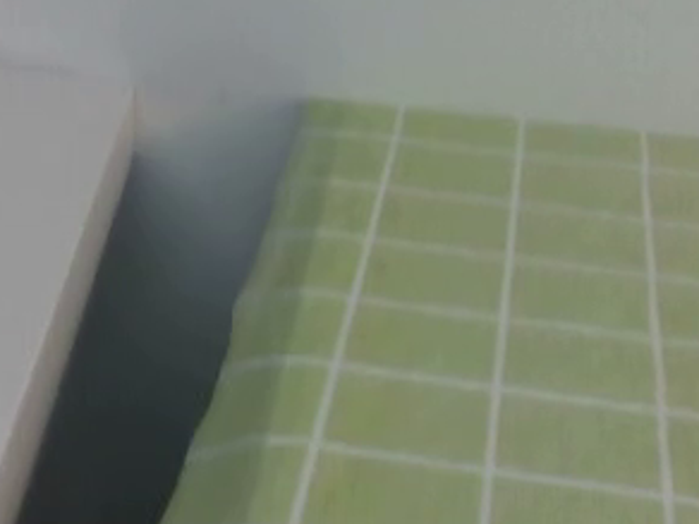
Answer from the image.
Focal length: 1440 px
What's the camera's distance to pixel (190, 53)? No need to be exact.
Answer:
60 centimeters
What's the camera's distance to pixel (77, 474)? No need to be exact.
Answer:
73 centimeters
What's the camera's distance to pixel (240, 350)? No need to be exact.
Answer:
46 centimeters
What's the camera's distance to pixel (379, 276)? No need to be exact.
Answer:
50 centimeters
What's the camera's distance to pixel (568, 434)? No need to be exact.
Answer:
43 centimeters
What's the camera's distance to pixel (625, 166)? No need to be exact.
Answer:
59 centimeters
